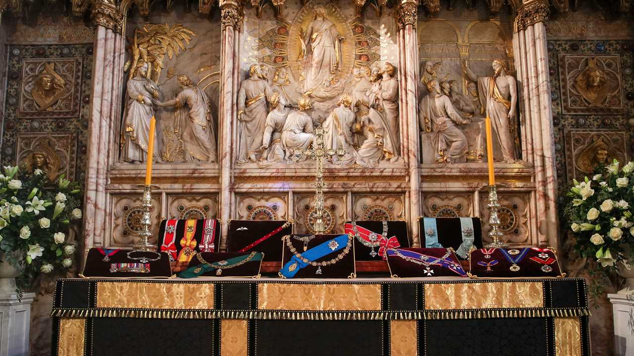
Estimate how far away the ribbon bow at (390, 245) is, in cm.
684.2
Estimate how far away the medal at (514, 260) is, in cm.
451.2
